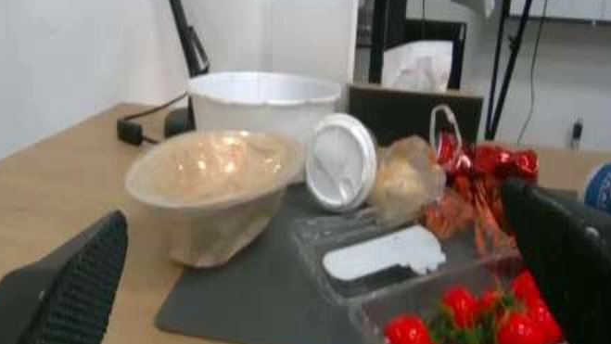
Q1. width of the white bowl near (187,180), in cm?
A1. ~11.5 cm.

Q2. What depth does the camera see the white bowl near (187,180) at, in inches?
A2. ~17.8 in.

